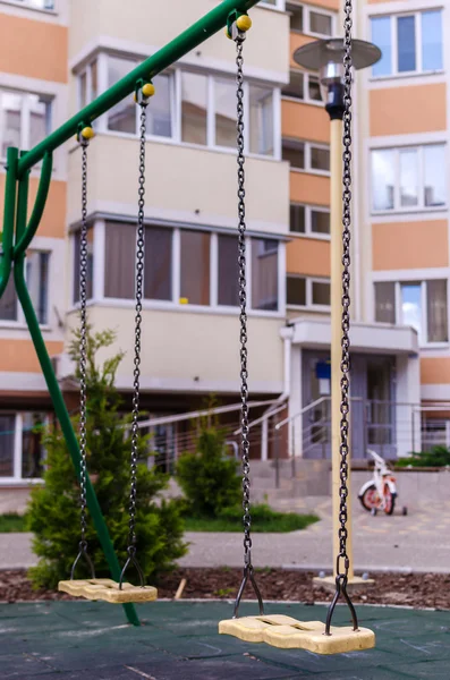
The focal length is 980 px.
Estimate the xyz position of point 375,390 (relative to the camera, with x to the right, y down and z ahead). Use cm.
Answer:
(359, 120, 2334)

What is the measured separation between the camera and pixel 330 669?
18.8 feet

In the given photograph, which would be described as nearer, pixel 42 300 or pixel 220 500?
pixel 220 500

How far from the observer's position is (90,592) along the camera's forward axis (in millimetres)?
6125

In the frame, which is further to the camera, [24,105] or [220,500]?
[24,105]

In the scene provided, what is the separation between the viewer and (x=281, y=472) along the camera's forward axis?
62.0ft

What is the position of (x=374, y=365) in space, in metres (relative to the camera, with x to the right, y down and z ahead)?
(3.54, 0.60, 23.14)

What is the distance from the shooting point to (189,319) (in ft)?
63.9

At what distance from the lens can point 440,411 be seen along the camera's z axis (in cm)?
2309

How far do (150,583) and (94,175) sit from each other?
11.3 meters

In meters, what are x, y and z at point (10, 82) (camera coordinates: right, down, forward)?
(-4.36, -5.25, 19.94)

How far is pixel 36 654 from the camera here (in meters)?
6.26

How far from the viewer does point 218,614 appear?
7895mm

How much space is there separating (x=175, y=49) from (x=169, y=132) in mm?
13972

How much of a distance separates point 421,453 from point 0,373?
338 inches

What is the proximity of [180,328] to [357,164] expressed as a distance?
26.7 feet

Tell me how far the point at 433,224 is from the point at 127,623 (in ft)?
59.8

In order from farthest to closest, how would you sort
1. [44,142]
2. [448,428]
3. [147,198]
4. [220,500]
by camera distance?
[448,428]
[147,198]
[220,500]
[44,142]

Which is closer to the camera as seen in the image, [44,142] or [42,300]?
[44,142]

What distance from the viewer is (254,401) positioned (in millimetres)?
21250

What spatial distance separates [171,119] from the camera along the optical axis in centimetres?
2006

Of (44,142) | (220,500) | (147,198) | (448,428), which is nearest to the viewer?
(44,142)

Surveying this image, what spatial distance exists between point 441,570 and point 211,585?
92.8 inches
